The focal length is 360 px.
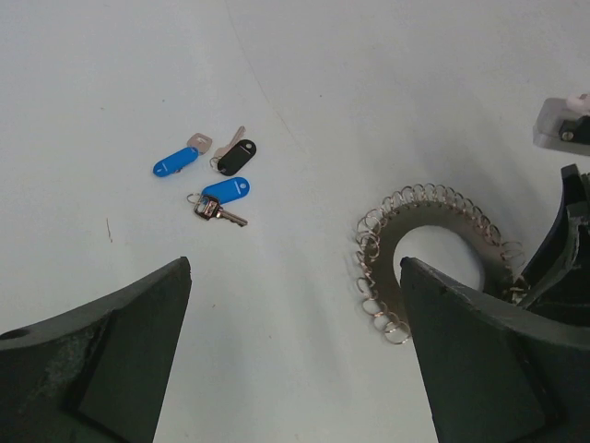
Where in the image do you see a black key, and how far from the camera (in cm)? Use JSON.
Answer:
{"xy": [238, 155], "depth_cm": 36.8}

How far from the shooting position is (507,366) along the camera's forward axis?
0.075 m

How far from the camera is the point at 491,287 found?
336 millimetres

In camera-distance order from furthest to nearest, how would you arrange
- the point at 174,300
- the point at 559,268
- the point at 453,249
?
the point at 453,249 → the point at 559,268 → the point at 174,300

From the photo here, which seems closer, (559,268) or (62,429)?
(62,429)

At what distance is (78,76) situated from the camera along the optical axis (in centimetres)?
39.6

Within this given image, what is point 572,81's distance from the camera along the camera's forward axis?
0.453m

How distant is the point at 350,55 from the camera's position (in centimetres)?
44.1

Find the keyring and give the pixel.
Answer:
(406, 226)

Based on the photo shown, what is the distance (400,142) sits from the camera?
395 millimetres

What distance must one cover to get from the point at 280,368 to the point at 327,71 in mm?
332

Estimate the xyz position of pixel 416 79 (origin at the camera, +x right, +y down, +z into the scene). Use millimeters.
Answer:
(143, -175, 434)

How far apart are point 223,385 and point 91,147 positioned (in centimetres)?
26.6

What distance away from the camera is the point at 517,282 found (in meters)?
0.332

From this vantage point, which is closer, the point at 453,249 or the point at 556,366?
the point at 556,366

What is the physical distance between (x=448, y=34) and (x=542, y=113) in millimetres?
290

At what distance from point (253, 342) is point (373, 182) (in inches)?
7.75

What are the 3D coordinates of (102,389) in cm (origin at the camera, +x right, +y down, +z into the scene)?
(-4.6, 3.9, 8.4)

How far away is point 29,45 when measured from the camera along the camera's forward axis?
0.407 meters
